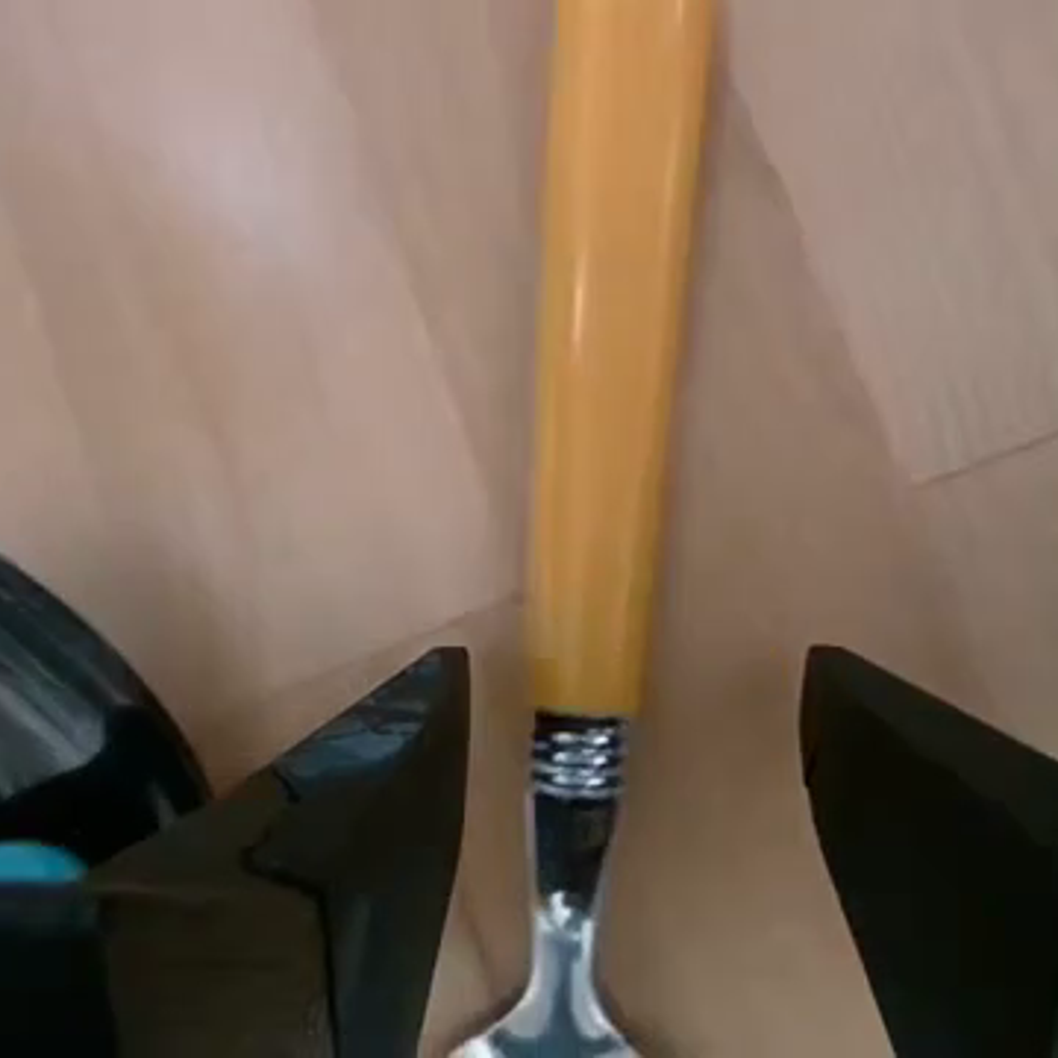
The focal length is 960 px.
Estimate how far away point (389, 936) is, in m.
0.07
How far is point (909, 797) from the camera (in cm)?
8.1
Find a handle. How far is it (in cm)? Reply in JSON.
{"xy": [636, 236], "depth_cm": 10.6}
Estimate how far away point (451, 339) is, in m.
0.12
